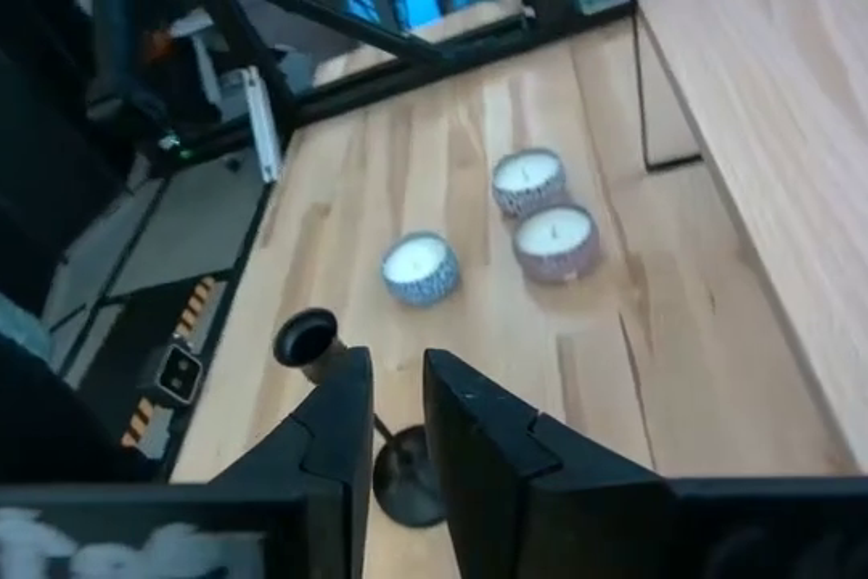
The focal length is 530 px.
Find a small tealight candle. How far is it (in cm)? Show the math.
Location: (558, 234)
Edges: (516, 255), (597, 235)
Size in the image = sqrt((597 - 516)^2 + (255 - 235)^2) = 83 px
Actual size ≈ 5.8 cm
Distance from the camera = focal length * actual size / size in the image = 530 * 5.8 / 83 = 37.0 cm
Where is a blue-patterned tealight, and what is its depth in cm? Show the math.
Location: (418, 264)
Edges: (394, 296), (448, 243)
Size in the image = sqrt((448 - 394)^2 + (296 - 243)^2) = 76 px
Actual size ≈ 6.1 cm
Distance from the camera = focal length * actual size / size in the image = 530 * 6.1 / 76 = 42.5 cm
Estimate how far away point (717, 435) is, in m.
0.29
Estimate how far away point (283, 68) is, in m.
0.71
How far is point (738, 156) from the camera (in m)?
0.22
